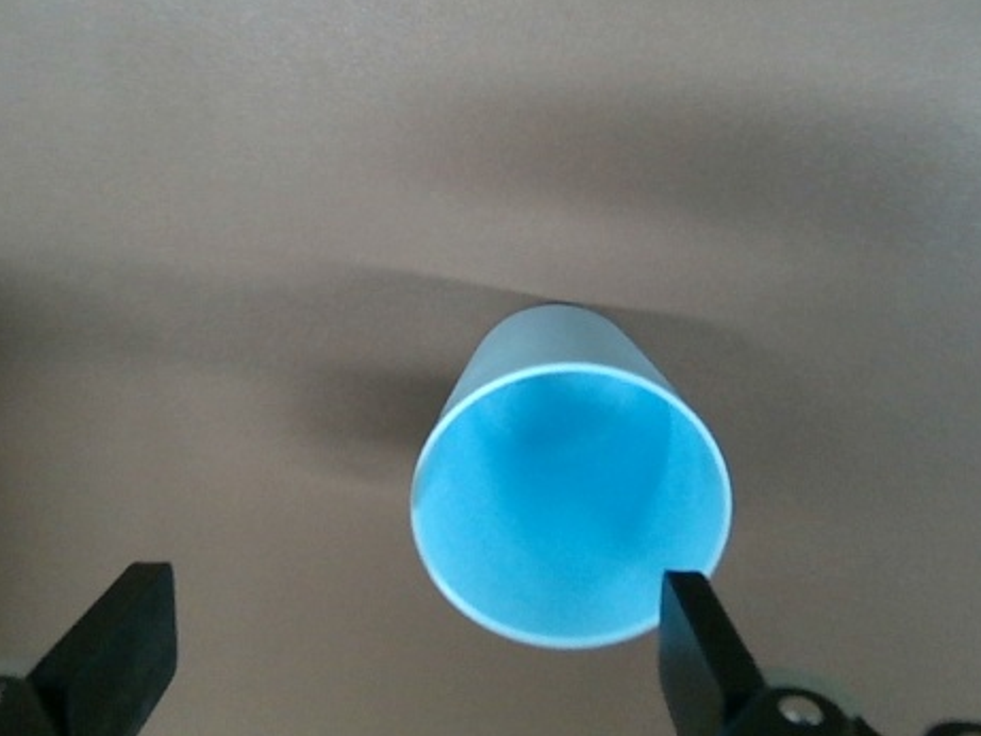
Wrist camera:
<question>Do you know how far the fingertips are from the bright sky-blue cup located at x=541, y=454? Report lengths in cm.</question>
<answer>12.2 cm</answer>
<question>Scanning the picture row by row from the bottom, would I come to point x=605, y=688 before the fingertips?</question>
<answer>yes</answer>
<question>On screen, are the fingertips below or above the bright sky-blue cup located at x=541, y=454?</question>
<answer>below</answer>
